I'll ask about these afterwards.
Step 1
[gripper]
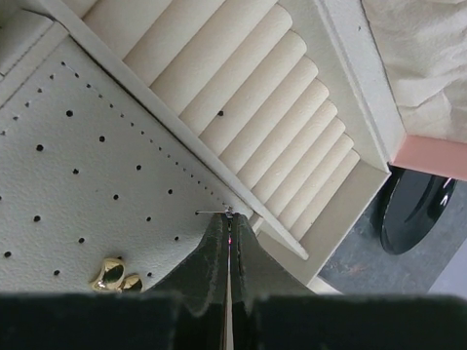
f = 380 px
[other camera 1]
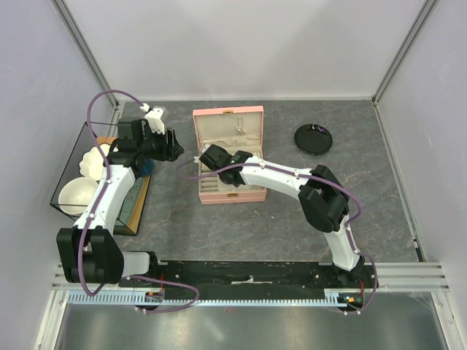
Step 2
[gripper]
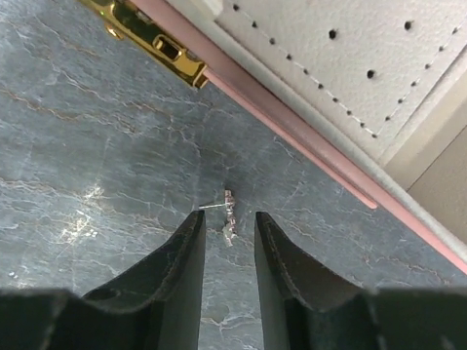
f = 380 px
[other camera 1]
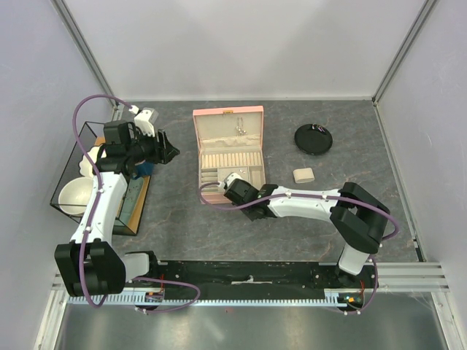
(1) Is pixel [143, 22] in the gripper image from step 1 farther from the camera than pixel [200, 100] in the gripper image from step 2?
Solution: No
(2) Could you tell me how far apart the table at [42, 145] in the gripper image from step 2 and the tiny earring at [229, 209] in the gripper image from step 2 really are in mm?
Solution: 80
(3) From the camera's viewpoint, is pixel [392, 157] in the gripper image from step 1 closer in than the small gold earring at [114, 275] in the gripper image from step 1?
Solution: No
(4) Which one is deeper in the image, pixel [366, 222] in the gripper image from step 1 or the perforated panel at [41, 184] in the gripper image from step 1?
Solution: pixel [366, 222] in the gripper image from step 1
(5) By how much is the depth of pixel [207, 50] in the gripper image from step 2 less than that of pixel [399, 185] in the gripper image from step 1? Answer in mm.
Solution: 326
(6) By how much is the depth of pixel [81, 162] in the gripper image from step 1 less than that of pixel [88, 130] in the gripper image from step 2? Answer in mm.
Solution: 35
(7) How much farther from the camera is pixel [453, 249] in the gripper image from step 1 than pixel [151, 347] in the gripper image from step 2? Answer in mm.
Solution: 563
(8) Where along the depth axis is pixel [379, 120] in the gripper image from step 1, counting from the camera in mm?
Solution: 184
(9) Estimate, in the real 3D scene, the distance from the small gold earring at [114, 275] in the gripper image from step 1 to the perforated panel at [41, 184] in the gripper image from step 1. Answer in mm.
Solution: 40
